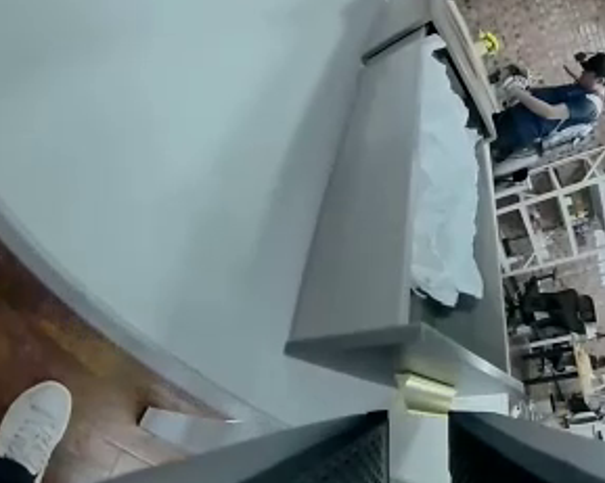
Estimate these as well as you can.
**Quick one: depth of the surface at (516, 82)?
[a] 2.8 m
[b] 1.4 m
[c] 5.7 m
[d] 11.4 m**
b

**How much farther into the scene does the surface at (532, 274) lie than the surface at (551, 53)?
[a] 1.7 m
[b] 0.9 m**
b

**Please report the distance between the lens and the surface at (568, 210).
[a] 0.8 m
[b] 2.2 m
[c] 1.3 m**
b

